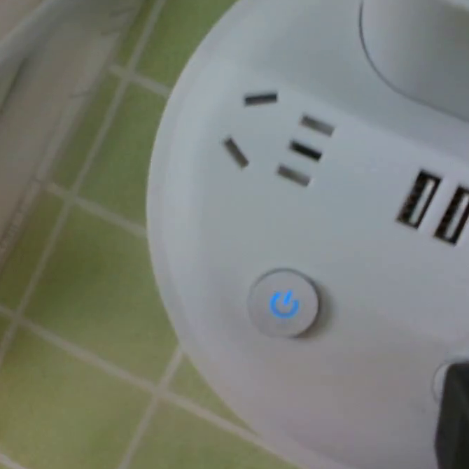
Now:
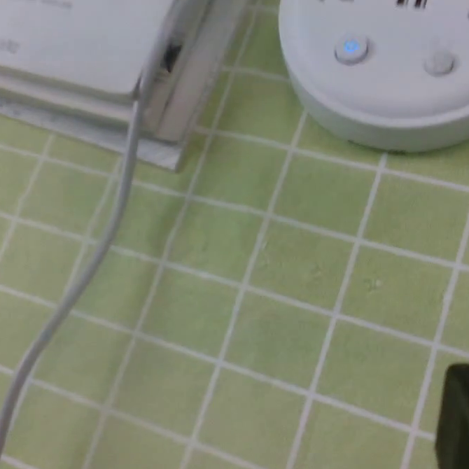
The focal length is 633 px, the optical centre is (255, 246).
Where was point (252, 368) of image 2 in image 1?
out of view
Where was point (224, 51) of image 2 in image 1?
[49, 155]
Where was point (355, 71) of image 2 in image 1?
[287, 352]
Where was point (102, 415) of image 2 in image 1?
out of view
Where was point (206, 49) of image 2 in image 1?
[11, 149]
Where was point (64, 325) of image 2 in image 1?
out of view
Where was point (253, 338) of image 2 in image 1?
out of view
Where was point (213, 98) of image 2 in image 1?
[22, 250]
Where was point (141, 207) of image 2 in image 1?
out of view
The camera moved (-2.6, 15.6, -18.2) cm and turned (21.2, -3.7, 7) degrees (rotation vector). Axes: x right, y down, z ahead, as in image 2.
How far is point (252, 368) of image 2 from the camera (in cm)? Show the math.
Match in image 1: out of view, so can't triangulate
Depth by eye ≈ 30.5 cm
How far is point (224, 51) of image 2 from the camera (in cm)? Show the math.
Match in image 1: (49, 155)
Lens distortion: small
Without the rotation = (49, 155) rotated by (-21.2, 3.7, -7) degrees = (94, 415)
Disparity in y = 415 - 51 = 364 px
Pixels from centre = 415 - 246 = 169 px
Depth = (focal length * move down - pixels from centre * move ahead) / disparity = (633 * 15.6 - 169 * (-18.2)) / 364 = (9874.8 - (-3075.8)) / 364 = 12950.6 / 364 = 35.6 cm
